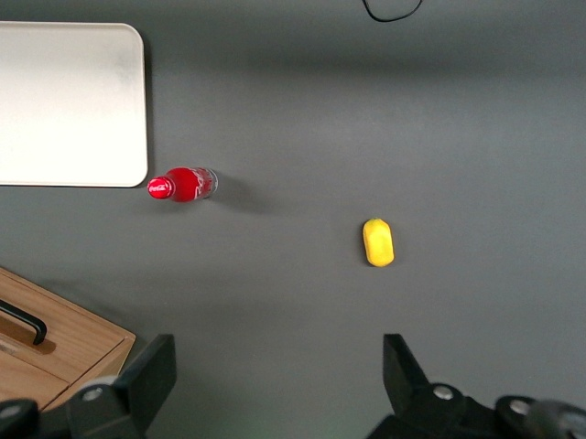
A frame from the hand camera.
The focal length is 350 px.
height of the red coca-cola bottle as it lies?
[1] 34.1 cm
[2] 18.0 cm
[2]

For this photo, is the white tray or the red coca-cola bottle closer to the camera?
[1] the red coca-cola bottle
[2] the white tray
[1]

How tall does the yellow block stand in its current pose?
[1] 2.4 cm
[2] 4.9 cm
[2]

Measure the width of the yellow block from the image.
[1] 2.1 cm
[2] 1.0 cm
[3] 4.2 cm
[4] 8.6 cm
[3]

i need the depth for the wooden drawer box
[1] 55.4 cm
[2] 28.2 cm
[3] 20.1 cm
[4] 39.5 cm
[1]

